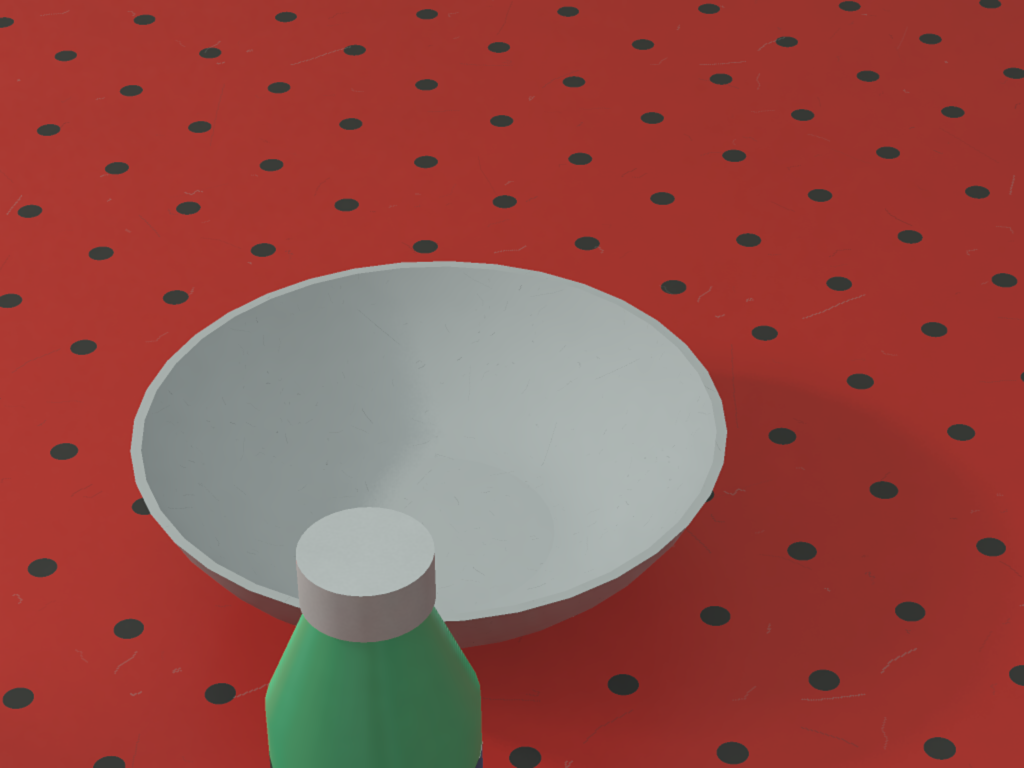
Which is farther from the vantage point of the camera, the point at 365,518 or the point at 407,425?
the point at 407,425

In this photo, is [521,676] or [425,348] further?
[425,348]

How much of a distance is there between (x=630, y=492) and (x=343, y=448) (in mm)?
94

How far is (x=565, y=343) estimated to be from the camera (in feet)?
2.723

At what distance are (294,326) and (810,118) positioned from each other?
0.258m

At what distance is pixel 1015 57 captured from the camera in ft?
3.381

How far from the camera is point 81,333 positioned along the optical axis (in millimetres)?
887

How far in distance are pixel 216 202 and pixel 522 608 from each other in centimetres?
29.6

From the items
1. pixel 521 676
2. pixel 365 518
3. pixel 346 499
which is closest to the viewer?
pixel 365 518

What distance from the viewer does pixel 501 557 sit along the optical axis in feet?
2.574

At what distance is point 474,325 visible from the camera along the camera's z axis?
2.752 ft

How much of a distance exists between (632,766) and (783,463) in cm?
14.2

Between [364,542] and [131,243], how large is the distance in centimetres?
37.8

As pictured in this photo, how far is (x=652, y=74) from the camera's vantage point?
3.355 ft

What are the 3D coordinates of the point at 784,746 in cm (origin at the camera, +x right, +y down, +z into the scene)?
(7.4, 9.9, 72.5)

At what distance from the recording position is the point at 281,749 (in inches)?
23.23

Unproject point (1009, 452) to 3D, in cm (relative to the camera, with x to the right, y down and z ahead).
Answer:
(15.5, 2.1, 82.9)

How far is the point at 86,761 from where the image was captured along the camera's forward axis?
72.3cm

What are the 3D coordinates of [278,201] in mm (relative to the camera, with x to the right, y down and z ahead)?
(-84, -65, 952)

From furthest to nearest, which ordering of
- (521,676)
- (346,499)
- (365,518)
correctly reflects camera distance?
1. (346,499)
2. (521,676)
3. (365,518)

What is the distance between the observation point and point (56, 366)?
0.872m

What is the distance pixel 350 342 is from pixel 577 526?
3.88 inches

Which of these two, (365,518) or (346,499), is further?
(346,499)
